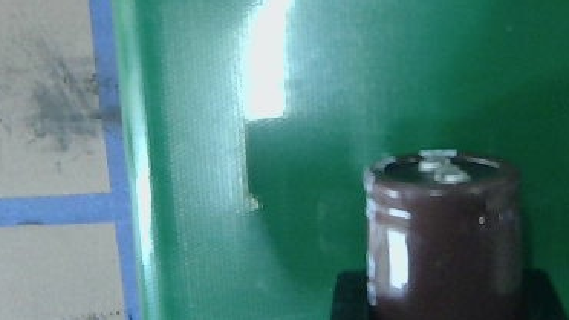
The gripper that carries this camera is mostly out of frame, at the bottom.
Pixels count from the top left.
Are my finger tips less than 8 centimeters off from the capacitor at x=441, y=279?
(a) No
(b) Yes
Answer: b
